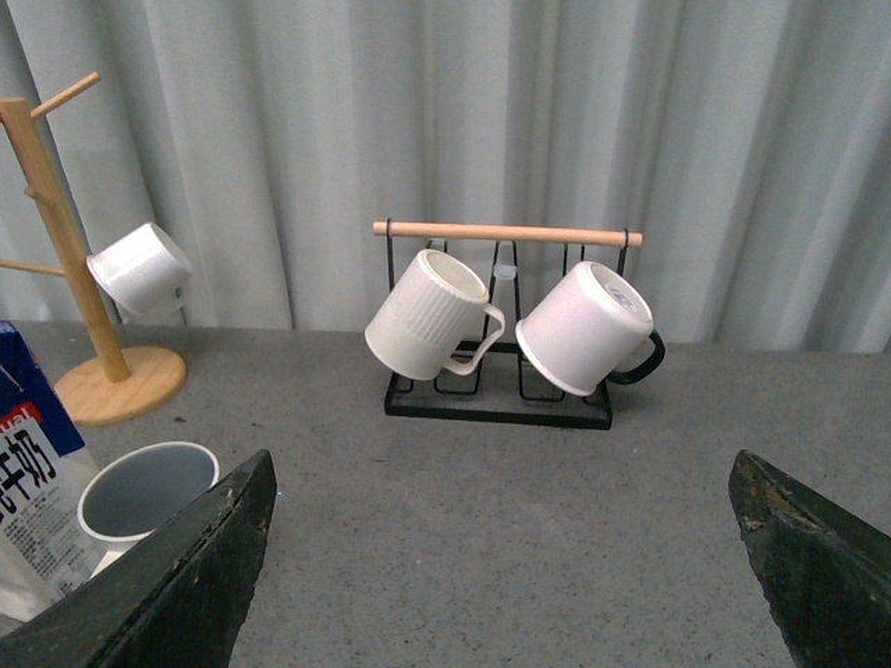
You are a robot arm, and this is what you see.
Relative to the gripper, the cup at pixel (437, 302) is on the left.
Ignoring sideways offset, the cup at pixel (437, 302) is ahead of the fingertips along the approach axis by 35.0 cm.
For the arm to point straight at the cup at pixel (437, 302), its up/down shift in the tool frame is 13.9 cm down.
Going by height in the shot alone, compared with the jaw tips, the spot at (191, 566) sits lower.
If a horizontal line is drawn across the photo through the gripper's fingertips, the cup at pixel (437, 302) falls above it.
